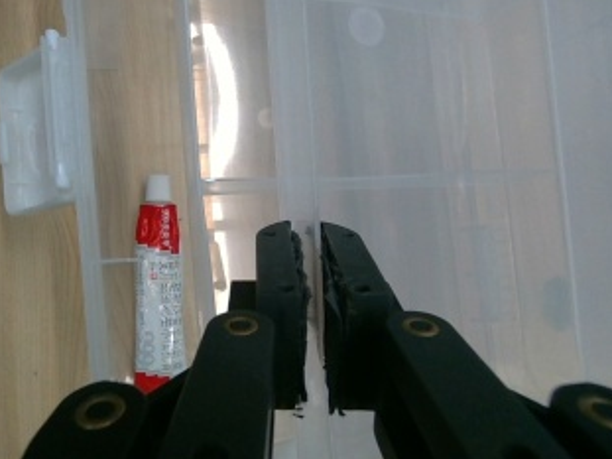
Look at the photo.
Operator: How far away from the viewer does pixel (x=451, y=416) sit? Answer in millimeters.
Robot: 56 millimeters from the camera.
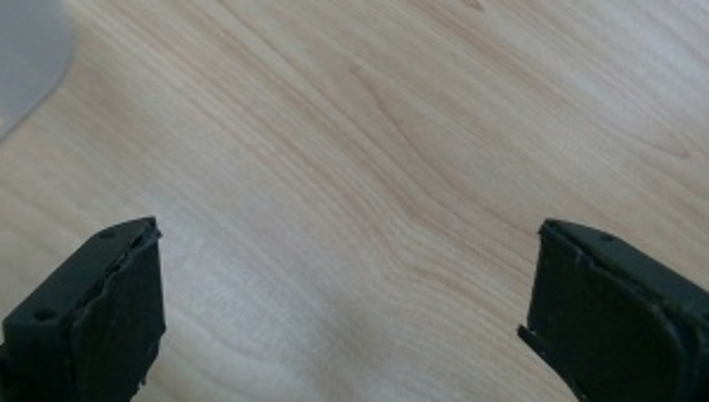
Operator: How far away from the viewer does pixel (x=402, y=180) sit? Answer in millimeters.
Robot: 171 millimeters from the camera.
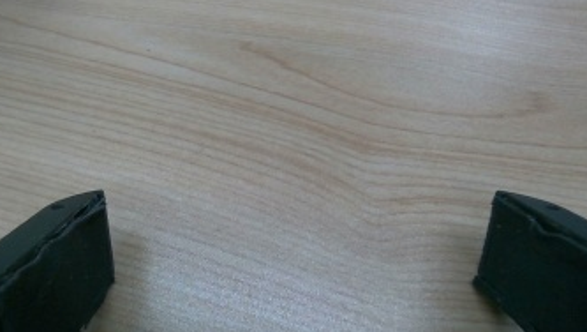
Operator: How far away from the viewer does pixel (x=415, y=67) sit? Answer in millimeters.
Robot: 132 millimeters from the camera.
